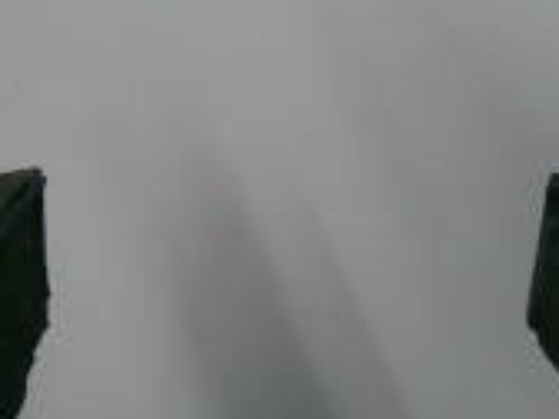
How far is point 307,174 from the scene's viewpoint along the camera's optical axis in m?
0.165

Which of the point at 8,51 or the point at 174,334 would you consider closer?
the point at 174,334

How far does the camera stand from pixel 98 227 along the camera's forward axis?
0.163 m

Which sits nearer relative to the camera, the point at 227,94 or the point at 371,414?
the point at 371,414

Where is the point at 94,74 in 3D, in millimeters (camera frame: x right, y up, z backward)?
(-46, 33, -174)

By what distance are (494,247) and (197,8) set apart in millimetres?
90

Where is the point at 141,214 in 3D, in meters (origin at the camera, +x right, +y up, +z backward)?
(-0.032, -0.001, -0.163)

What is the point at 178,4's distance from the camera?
17.9 centimetres

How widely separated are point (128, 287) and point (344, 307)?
0.154ft

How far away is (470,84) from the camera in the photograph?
0.559 ft

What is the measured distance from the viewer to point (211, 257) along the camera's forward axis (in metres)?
0.160

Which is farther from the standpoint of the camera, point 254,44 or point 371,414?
point 254,44

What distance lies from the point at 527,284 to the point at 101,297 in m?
0.091

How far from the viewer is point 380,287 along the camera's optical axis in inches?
6.21

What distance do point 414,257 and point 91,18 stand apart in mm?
98

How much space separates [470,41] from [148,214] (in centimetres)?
8.6

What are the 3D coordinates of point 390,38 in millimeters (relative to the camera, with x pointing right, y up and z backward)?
(26, 41, -174)

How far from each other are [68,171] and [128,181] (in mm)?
15

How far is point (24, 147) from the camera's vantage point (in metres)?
0.169

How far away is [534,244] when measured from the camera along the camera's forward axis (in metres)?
0.160

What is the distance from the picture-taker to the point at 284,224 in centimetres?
16.2
